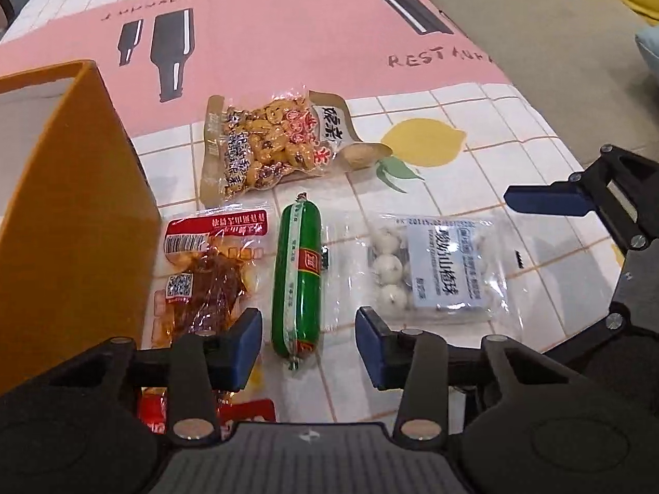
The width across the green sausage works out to 0.02 metres.
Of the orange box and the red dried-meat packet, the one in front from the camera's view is the orange box.
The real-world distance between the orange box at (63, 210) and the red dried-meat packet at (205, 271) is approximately 0.09 metres.
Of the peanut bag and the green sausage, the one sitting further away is the peanut bag.
